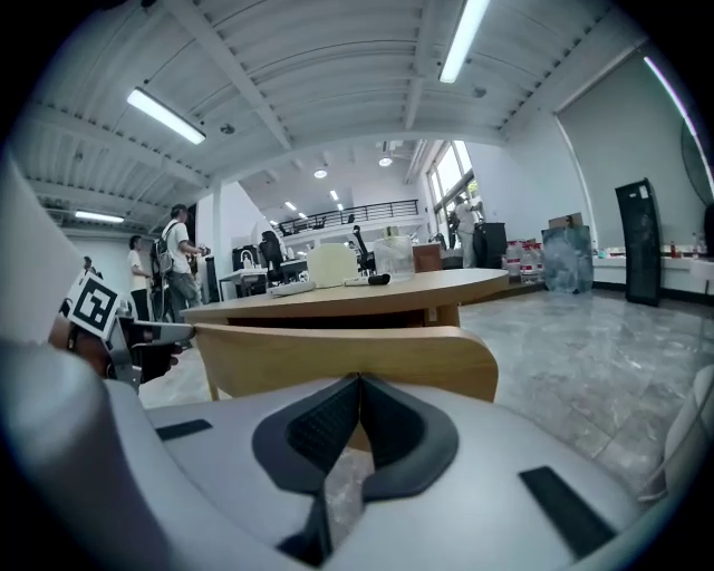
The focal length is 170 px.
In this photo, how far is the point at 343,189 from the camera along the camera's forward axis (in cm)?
597.3

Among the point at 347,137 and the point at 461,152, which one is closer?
the point at 347,137

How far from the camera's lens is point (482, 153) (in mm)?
2733

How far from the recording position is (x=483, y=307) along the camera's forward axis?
1.530m

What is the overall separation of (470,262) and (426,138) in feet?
7.530

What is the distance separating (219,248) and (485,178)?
5686 millimetres

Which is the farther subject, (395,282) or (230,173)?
(230,173)

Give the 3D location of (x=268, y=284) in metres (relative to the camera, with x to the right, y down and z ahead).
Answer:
(-1.442, -0.065, 2.451)

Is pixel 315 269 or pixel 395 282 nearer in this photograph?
pixel 395 282

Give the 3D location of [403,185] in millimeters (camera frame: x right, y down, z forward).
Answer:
(1700, -4102, 5963)

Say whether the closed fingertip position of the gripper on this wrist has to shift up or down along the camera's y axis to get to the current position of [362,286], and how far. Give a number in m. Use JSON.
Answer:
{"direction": "up", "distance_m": 0.058}

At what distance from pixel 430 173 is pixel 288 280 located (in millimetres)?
6779

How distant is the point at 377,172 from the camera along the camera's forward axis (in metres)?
5.838

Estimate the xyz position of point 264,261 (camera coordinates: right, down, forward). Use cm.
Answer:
(-173.6, -50.3, 281.3)

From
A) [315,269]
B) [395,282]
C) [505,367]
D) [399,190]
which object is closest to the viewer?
[395,282]

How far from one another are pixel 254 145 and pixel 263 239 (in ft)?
5.422

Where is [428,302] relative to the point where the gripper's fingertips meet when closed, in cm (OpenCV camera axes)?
(6.6, -4.1, 3.2)

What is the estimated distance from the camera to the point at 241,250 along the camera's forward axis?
260.6 centimetres

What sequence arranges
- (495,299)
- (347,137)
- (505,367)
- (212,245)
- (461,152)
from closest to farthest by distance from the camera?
(505,367)
(495,299)
(347,137)
(212,245)
(461,152)

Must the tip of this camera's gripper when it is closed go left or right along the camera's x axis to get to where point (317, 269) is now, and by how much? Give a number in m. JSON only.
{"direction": "left", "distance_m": 0.103}

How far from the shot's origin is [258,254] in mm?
2757

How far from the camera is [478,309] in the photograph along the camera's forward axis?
4.931 feet

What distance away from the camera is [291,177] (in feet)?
18.611

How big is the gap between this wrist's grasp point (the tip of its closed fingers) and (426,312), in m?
0.108

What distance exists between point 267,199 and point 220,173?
4006 millimetres

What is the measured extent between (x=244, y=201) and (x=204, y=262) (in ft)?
6.881

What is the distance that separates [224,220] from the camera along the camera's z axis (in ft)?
8.112
